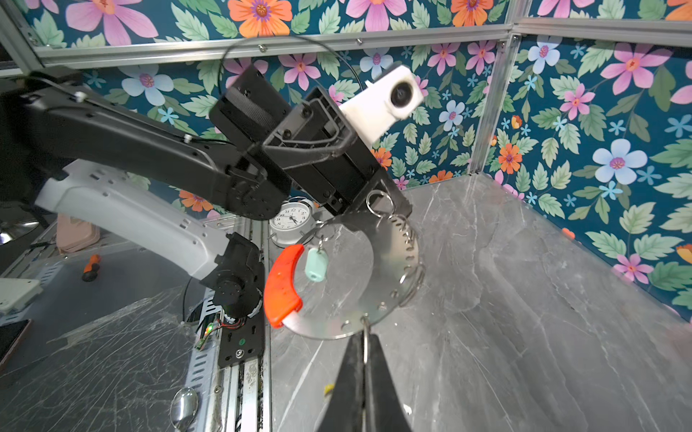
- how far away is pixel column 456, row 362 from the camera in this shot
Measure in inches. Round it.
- 16 inches
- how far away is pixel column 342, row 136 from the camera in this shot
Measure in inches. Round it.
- 6 inches
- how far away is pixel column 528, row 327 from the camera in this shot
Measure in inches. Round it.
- 17 inches
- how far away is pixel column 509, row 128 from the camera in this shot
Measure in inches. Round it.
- 29 inches
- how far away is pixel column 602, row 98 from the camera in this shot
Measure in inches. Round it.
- 20 inches
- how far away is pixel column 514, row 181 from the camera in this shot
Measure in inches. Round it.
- 30 inches
